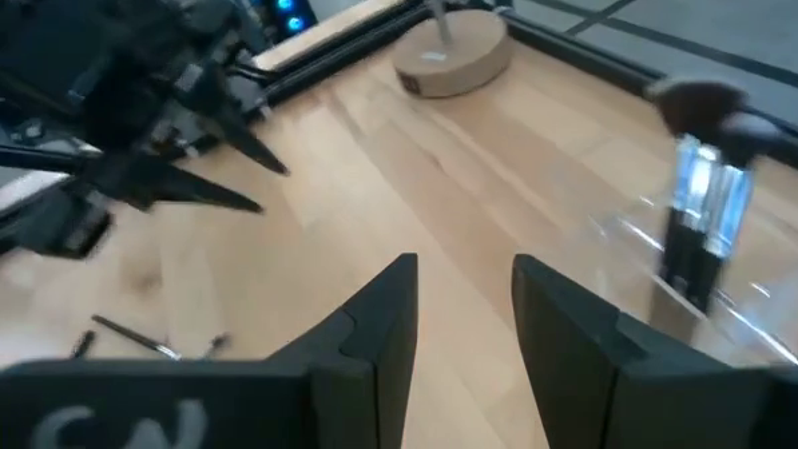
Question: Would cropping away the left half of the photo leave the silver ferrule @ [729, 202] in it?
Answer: Yes

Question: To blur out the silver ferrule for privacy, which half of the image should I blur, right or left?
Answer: Right

